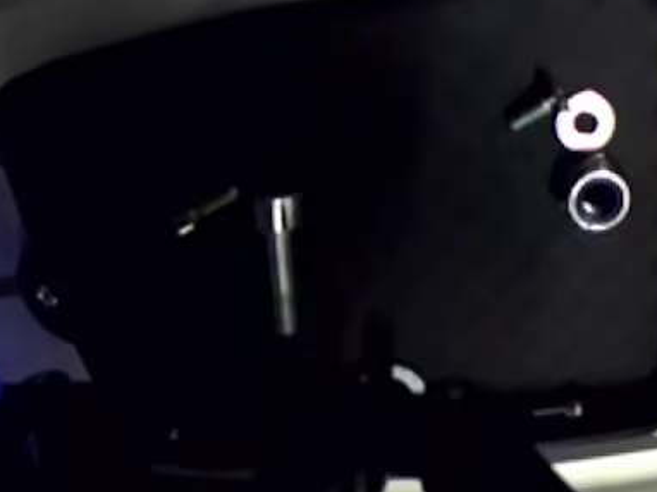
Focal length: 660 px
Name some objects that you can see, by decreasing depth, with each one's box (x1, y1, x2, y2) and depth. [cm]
- silver bolt: [256, 194, 299, 337], 17.9 cm
- metal cylindrical bushing: [552, 153, 631, 234], 17.7 cm
- silver metal washer: [554, 89, 616, 153], 16.9 cm
- small black screw: [506, 69, 566, 131], 16.7 cm

